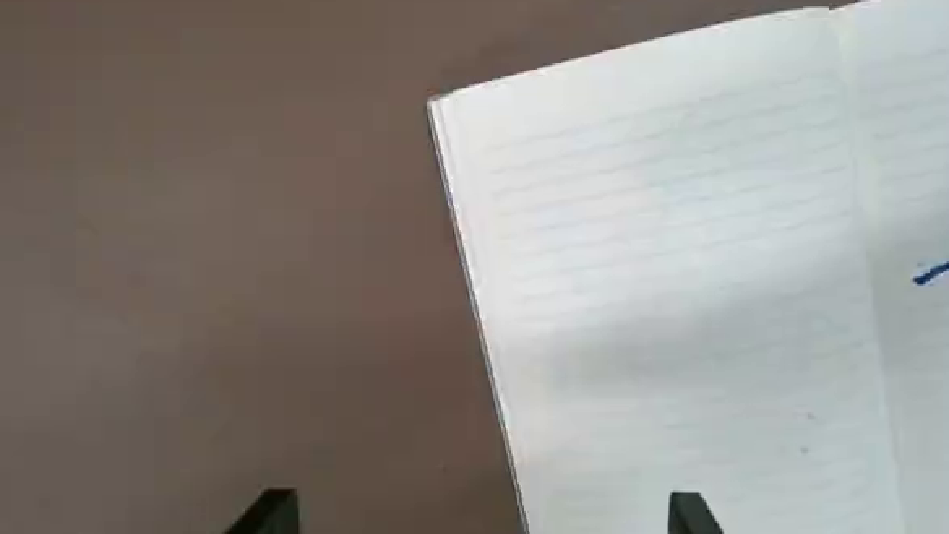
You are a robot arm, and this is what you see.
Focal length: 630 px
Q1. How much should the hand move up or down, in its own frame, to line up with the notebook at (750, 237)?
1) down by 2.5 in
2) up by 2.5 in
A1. 2

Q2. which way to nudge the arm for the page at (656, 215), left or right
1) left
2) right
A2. 2

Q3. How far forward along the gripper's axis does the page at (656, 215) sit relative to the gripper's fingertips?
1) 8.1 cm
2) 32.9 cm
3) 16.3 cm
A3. 1

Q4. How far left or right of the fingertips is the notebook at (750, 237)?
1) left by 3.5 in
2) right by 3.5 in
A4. 2

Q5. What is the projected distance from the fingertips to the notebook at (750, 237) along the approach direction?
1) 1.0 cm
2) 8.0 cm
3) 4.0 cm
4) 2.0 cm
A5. 2

